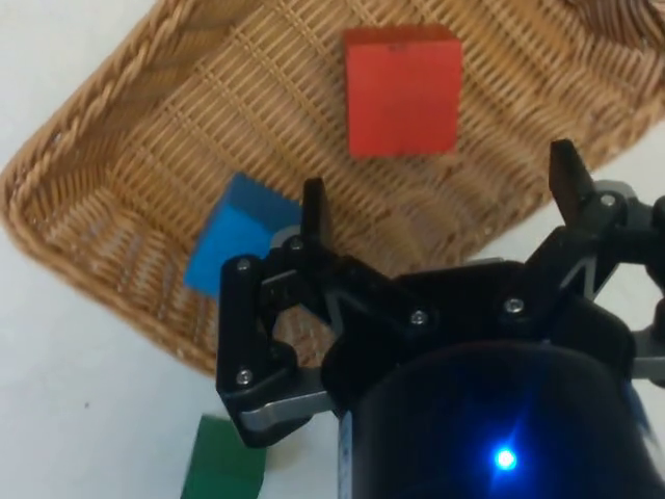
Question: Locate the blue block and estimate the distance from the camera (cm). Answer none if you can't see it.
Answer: (230, 247), 30.7 cm

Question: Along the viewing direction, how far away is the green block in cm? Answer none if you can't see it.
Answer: Around 41.7 cm.

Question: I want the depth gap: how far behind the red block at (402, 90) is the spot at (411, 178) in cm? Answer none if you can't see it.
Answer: It's 8.3 cm farther away.

